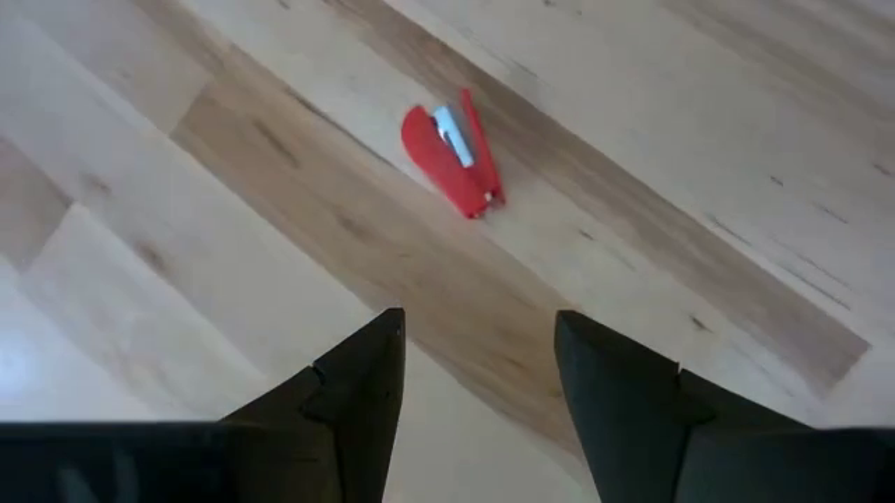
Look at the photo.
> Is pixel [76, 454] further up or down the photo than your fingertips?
down
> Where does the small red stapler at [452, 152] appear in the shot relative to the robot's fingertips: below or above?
above
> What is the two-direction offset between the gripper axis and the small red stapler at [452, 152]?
left 1.0 cm and up 3.8 cm
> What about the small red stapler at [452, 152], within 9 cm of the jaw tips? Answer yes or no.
yes
